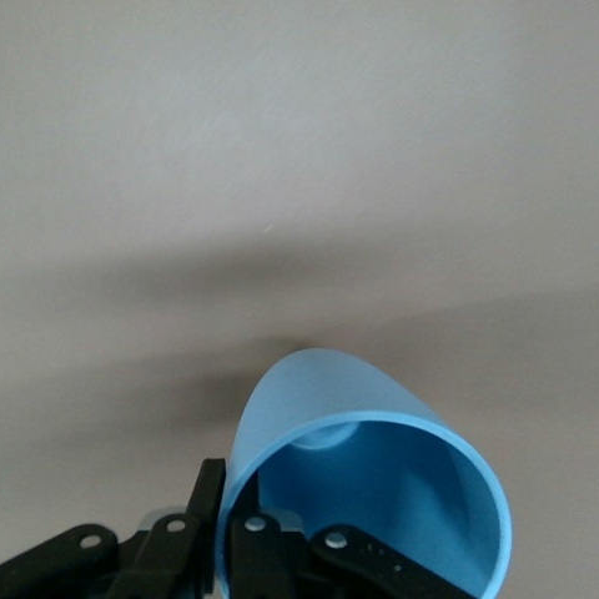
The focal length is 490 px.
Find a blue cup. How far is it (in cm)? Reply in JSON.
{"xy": [342, 446], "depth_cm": 23.7}
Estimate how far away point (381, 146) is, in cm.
25.4
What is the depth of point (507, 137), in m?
0.254
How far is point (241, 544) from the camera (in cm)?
10.9
